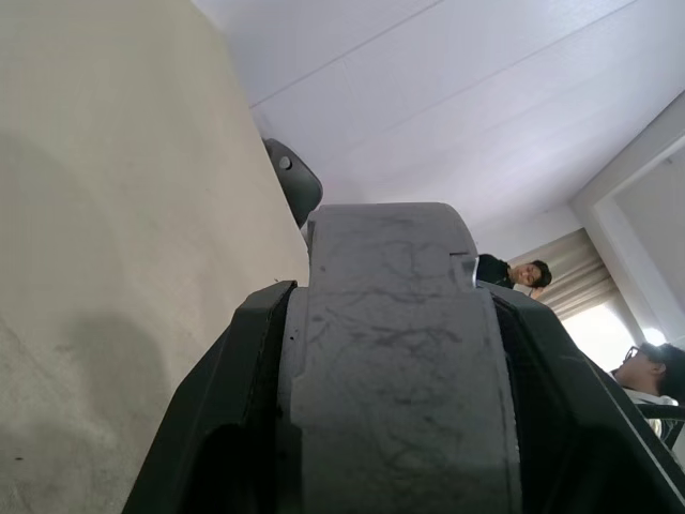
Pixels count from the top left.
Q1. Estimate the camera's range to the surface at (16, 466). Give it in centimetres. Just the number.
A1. 13.4

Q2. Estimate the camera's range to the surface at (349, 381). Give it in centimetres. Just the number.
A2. 6.5

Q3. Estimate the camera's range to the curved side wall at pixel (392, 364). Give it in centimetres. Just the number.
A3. 6.7

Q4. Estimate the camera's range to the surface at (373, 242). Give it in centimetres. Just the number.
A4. 8.6

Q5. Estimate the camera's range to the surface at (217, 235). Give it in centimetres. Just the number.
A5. 34.6

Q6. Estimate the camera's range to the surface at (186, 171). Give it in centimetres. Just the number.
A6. 34.3

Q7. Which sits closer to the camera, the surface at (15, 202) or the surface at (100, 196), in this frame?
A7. surface at (15, 202)

